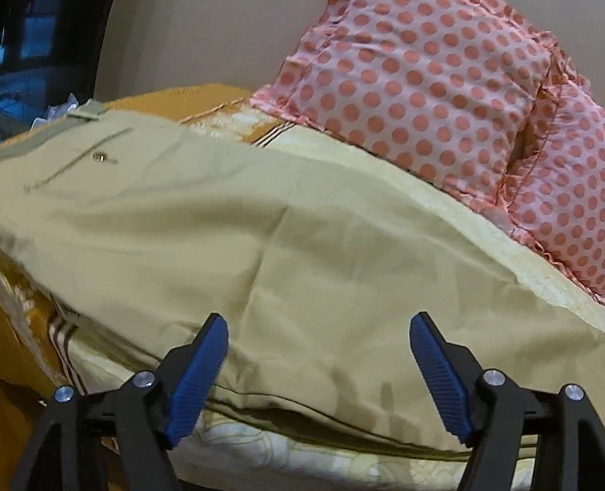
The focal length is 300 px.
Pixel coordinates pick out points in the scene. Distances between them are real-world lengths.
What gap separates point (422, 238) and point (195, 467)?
244mm

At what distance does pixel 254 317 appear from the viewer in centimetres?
15.1

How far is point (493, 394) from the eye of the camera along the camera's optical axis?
0.061 metres

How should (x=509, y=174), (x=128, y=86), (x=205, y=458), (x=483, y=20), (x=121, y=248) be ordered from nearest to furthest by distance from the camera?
(x=205, y=458)
(x=121, y=248)
(x=483, y=20)
(x=509, y=174)
(x=128, y=86)

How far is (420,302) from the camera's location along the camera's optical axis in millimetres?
209

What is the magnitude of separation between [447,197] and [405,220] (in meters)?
0.259

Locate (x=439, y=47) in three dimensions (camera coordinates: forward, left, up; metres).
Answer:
(0.411, -0.234, 0.350)

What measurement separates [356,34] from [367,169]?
26.2cm

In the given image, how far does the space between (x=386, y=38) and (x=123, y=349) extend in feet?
1.819

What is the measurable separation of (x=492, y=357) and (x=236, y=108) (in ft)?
1.548

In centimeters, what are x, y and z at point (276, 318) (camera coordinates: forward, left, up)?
(15.8, 1.4, -3.8)

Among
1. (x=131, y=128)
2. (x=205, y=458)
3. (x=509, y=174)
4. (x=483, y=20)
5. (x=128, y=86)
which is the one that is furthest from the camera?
(x=128, y=86)

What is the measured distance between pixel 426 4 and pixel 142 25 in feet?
2.305

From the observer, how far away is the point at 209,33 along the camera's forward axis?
1.872 feet

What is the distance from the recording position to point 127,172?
184 millimetres

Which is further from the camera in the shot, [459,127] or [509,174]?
[509,174]

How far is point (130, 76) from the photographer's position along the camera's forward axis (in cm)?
65.6

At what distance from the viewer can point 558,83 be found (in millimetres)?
417

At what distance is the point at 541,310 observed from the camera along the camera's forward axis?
241 millimetres

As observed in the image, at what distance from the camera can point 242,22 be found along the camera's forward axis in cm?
54.6

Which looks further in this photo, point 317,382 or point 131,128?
point 131,128

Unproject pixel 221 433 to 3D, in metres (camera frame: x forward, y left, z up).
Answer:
(0.106, 0.035, -0.077)

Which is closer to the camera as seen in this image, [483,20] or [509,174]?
[483,20]
